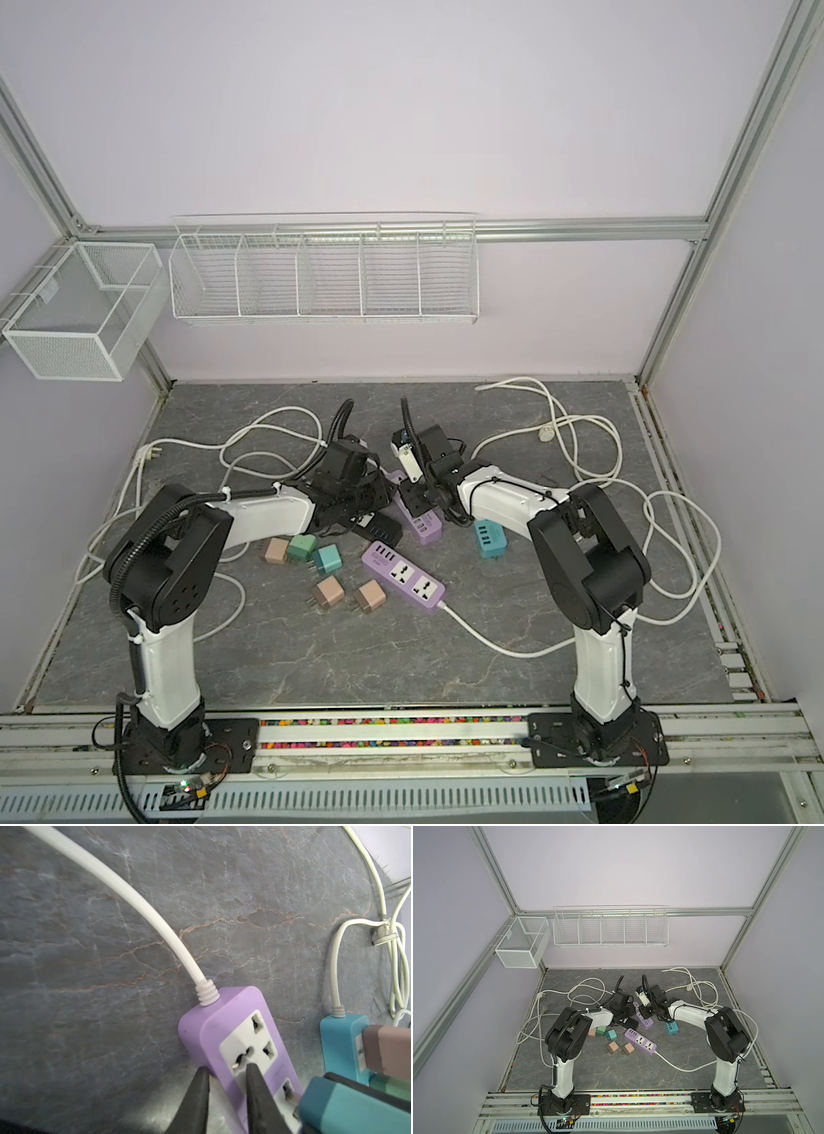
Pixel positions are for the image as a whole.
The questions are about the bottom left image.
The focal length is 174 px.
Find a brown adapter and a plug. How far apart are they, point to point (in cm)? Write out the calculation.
Brown adapter: at (397, 1052), depth ≈ 16.0 cm
Plug: at (347, 1106), depth ≈ 8.3 cm
Difference in the image plane ≈ 10.2 cm
Depth difference = 16.0 - 8.3 = 7.7 cm
Straight-line distance = √(difference in the image plane² + depth difference²) = √(10.2² + 7.7²) = 12.8 cm
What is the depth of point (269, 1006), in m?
0.155
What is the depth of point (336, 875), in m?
0.256
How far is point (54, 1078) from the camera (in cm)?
7.8
